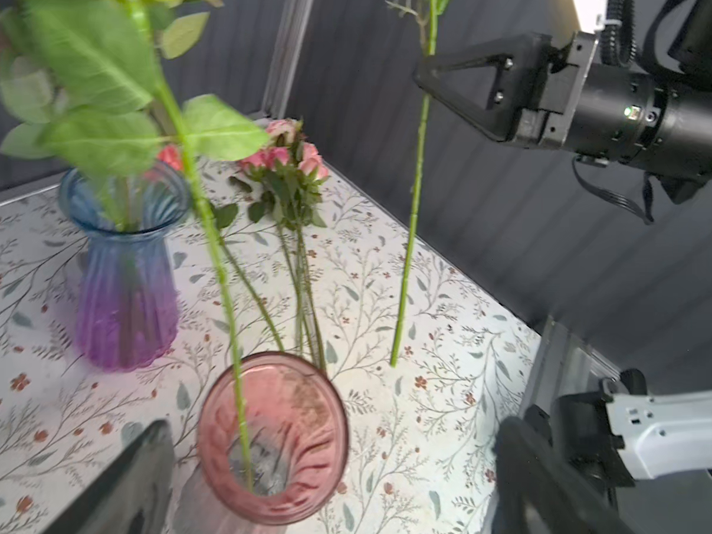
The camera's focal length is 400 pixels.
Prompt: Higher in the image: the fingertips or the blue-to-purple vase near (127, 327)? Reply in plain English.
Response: In the image, the blue-to-purple vase near (127, 327) appears higher than the fingertips.

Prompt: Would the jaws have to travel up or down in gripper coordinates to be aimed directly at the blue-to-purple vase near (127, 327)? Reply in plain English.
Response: For pointing at the blue-to-purple vase near (127, 327), the required vertical shift in the gripper's frame is down.

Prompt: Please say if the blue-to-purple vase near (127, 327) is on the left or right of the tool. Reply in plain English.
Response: The blue-to-purple vase near (127, 327) lies to the gripper's left.

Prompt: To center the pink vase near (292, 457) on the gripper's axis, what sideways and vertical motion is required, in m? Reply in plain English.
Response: Aligning the claw with the pink vase near (292, 457) in the end effector's frame takes 0.029 m to the left and 0.196 m down.

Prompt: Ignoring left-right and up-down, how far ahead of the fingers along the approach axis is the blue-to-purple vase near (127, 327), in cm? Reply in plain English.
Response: Depth-wise, along the approach, the blue-to-purple vase near (127, 327) lies in front of the fingers by 24.9 cm.

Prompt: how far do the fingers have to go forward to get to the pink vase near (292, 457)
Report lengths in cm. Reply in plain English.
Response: Projected onto the approach axis, the distance from the fingertips to the pink vase near (292, 457) comes to 12.7 cm.

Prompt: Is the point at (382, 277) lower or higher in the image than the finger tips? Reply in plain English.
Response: The point at (382, 277) is higher in the image.

